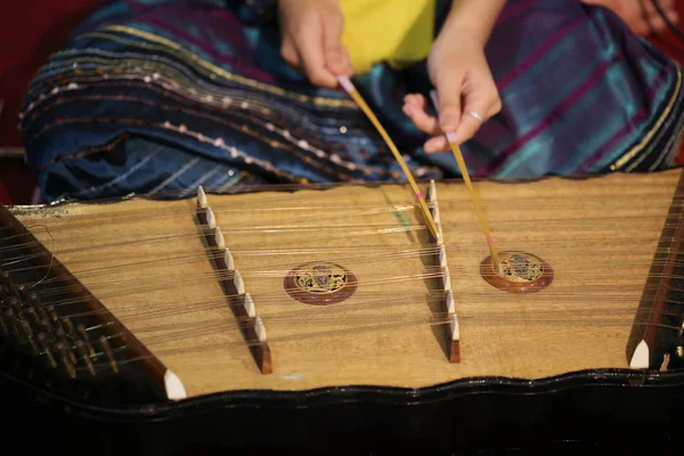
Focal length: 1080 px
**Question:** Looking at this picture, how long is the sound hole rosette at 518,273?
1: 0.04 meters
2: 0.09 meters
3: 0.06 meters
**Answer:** 2

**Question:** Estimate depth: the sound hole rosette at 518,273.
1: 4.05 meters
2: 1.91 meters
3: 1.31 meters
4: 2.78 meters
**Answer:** 3

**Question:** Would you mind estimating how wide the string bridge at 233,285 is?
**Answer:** 0.02 meters

